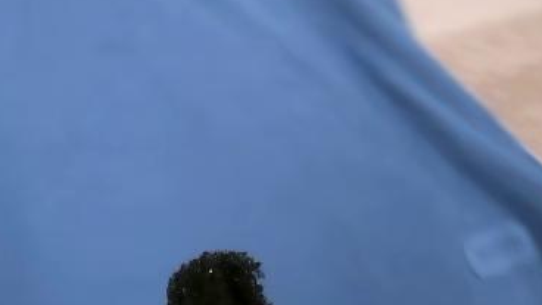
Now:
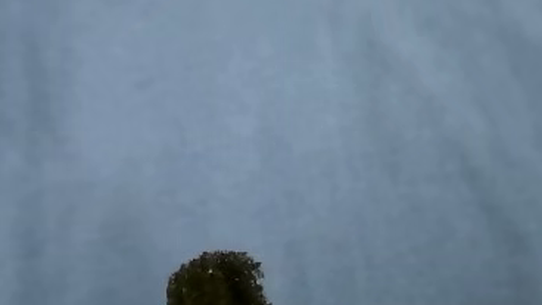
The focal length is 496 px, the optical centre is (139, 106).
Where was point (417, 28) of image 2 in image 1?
out of view
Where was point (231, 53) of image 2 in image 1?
out of view
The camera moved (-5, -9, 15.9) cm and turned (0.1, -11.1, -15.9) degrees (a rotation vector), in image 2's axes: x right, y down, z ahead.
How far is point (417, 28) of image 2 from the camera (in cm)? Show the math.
Match in image 1: out of view, so can't triangulate
Depth by eye ~ 19.1 cm
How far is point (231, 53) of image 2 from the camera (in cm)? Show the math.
Match in image 1: out of view, so can't triangulate
Depth by eye ~ 19.0 cm
